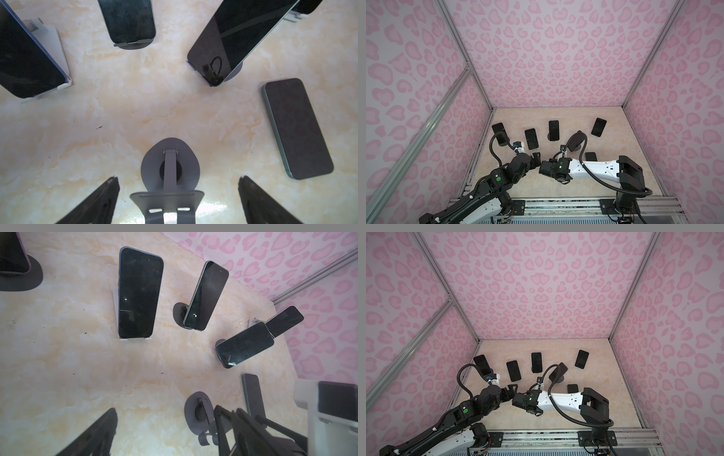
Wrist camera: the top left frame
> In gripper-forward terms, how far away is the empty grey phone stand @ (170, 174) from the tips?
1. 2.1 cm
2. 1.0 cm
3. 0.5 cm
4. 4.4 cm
4
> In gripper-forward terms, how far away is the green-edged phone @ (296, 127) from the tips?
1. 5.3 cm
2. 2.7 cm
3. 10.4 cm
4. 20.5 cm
3
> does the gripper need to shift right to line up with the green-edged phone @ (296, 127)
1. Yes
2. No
1
